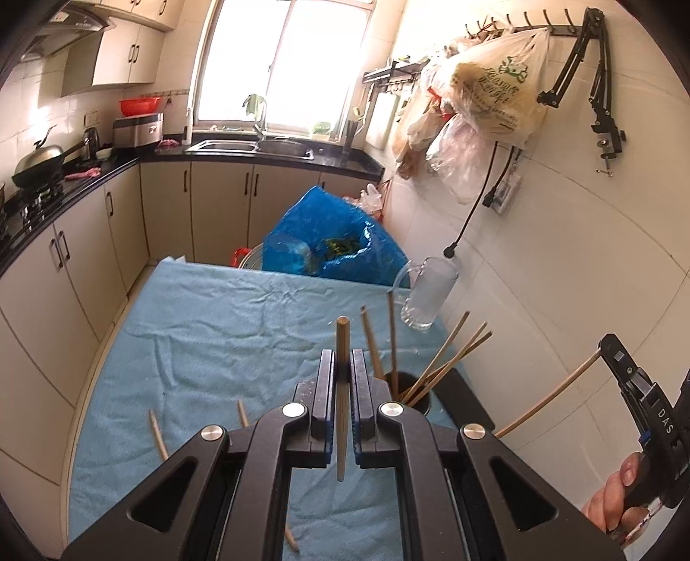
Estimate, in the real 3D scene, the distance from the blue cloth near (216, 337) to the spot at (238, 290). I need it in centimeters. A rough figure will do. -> In the real scene, the blue cloth near (216, 337) and the spot at (238, 290) are separated by 13 cm, point to point.
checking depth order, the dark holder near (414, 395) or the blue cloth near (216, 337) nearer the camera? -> The dark holder near (414, 395) and the blue cloth near (216, 337) differ in depth, and the closer of them is the dark holder.
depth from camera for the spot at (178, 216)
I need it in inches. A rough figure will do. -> Looking through the camera, the spot at (178, 216) is about 53 in away.
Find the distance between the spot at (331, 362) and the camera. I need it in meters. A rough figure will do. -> The spot at (331, 362) lies at roughly 0.11 m from the camera.
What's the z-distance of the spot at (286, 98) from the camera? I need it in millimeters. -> In this image, the depth of the spot at (286, 98) is roughly 1539 mm.
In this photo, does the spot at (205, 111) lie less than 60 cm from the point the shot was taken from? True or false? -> false
